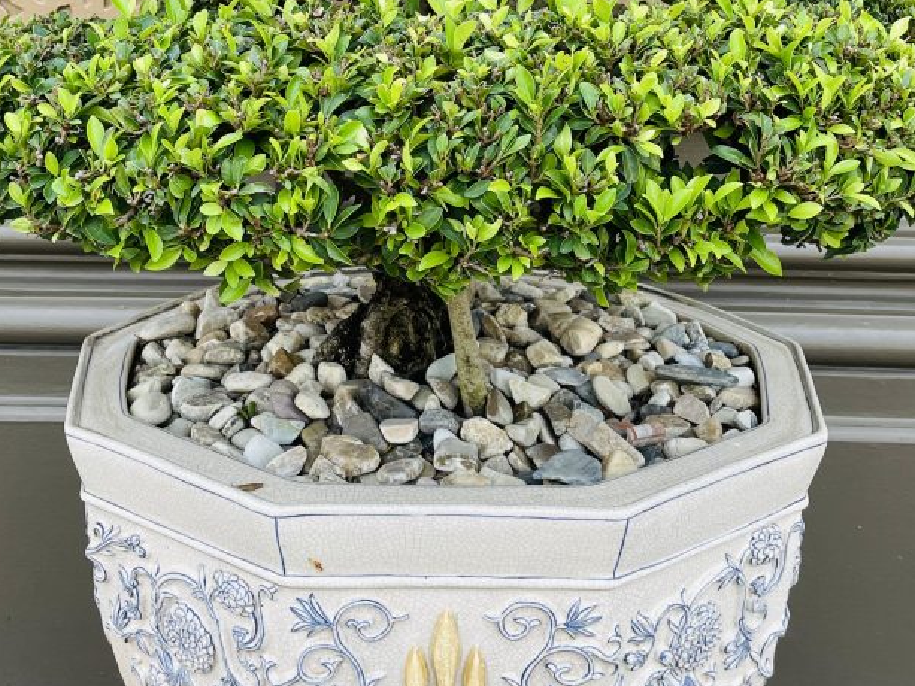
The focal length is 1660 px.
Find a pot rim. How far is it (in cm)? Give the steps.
Location: (347, 498)
Endpoints: (70, 443), (823, 443)
Size in the image = 823 - 70 = 753 px
Actual size ≈ 71.1 cm
Depth = focal length * actual size / size in the image = 1660 * 71.1 / 753 = 156.7 cm
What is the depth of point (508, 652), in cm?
150.0
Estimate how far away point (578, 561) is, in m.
1.492
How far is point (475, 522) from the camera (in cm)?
147.6
